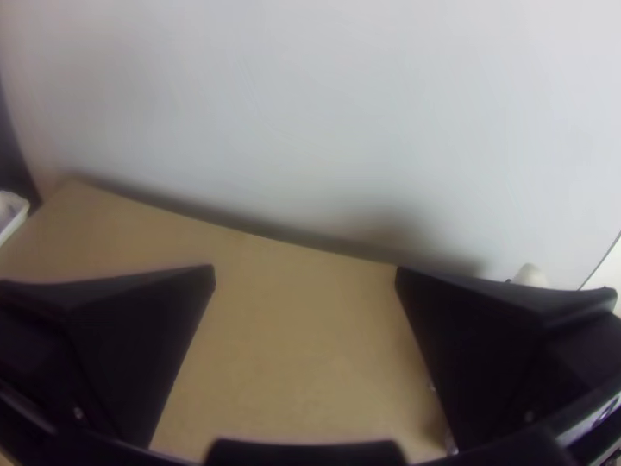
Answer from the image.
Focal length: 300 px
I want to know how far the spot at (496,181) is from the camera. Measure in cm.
48.3 cm.
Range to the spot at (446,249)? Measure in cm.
62.7 cm.
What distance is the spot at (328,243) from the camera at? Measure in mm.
704 mm.
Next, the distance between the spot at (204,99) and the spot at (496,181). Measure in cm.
60.0 cm.
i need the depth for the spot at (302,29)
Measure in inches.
15.4 in.
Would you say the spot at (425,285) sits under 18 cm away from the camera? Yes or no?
Yes.
